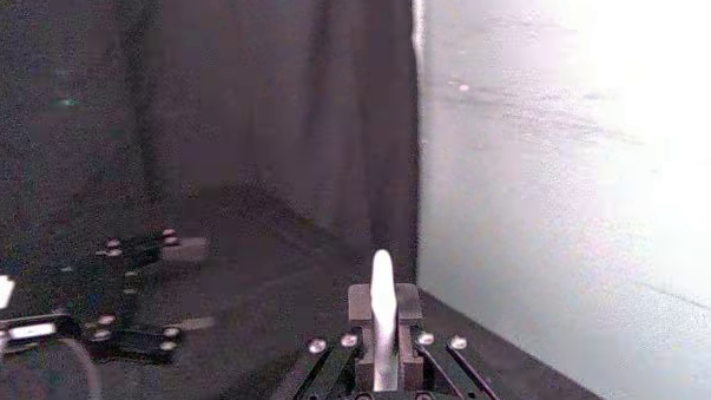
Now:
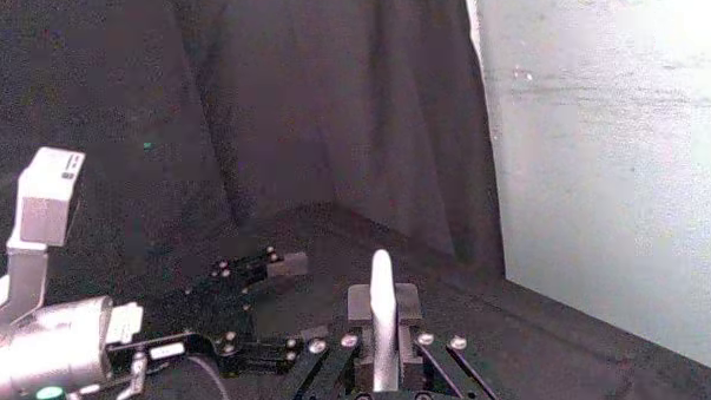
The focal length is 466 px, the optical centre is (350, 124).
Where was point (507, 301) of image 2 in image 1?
hidden
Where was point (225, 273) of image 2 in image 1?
[115, 252]
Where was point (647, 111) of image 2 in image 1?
[565, 136]
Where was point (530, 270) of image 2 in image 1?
[442, 276]
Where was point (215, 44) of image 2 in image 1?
[148, 8]
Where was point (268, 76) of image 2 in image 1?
[202, 49]
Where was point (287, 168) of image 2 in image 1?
[211, 146]
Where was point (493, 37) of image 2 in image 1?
[434, 42]
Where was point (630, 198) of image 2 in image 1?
[538, 216]
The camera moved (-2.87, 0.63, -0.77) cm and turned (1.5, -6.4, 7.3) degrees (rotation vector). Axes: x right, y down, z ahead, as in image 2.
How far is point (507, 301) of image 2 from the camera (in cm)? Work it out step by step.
Match in image 1: hidden, so can't triangulate
Depth by eye ≈ 48.1 cm
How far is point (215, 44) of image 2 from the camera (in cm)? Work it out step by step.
Match in image 1: (148, 8)
Lens distortion: small
With the camera's turn undone = (148, 8) rotated by (-1.5, 6.4, -7.3) degrees = (196, 47)
Parallax in x = 196 − 215 = -19 px
Pixels from centre = 196 − 350 = -154 px
Depth = (focal length × move right − pixels from centre × move ahead) ÷ parallax = (466 × (-2.87) − (-154) × (-0.77)) ÷ (-19) = (-1337.42 − 118.58) ÷ (-19) = -1456 ÷ (-19) = 76.6 cm
